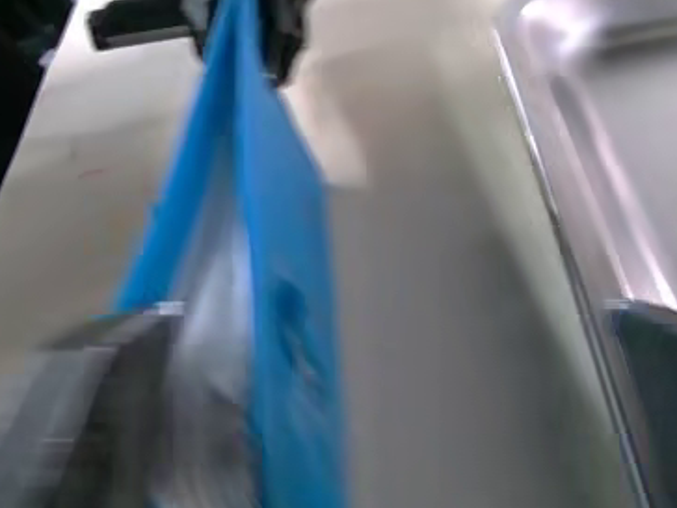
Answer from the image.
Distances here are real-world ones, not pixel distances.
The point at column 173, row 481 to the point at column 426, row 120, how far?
roughly 20.3 cm
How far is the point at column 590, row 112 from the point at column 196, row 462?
roughly 19.9 cm
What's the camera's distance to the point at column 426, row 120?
roughly 27.6 cm
